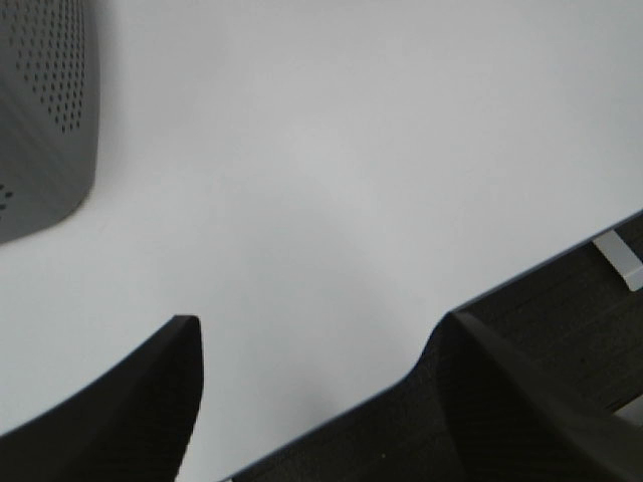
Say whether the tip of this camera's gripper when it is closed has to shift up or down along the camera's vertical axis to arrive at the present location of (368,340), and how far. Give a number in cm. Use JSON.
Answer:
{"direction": "down", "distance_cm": 5.5}

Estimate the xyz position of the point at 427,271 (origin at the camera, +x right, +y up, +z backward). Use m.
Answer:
(0.081, -0.040, -0.374)

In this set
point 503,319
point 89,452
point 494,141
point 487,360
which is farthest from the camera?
point 503,319

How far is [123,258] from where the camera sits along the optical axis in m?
0.392

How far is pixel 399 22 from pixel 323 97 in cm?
11.7

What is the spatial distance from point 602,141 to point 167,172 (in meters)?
0.367

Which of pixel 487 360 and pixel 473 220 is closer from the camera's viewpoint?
pixel 487 360

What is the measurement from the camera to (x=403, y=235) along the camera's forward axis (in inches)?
15.27

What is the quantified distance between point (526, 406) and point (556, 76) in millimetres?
441

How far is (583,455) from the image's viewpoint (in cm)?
6.5

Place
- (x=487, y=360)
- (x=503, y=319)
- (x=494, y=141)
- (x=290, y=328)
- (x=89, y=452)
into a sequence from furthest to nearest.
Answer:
(x=503, y=319) > (x=494, y=141) > (x=290, y=328) > (x=487, y=360) > (x=89, y=452)

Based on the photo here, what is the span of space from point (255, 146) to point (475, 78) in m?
0.209

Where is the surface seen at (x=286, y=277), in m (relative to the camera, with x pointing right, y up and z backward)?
(-0.025, -0.045, -0.378)

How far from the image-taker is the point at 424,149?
423 mm

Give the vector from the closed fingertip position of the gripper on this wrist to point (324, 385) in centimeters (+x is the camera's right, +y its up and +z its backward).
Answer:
(0.3, -8.2, -22.1)

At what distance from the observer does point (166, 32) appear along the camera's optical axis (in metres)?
0.498

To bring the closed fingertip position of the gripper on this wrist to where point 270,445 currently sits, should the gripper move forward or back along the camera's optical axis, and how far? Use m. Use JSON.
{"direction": "forward", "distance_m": 0.207}

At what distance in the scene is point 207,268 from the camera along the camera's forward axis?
1.262ft

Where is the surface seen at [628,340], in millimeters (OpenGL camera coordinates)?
(671, -265, -1088)

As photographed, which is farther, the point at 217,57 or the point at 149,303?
the point at 217,57

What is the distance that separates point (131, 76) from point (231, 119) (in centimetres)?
11.4

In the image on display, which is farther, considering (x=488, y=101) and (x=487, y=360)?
(x=488, y=101)

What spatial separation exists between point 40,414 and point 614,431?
0.373 m

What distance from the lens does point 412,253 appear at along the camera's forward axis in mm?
381

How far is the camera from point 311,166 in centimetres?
42.1

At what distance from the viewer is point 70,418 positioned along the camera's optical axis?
0.075 metres

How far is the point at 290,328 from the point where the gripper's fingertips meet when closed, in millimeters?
245
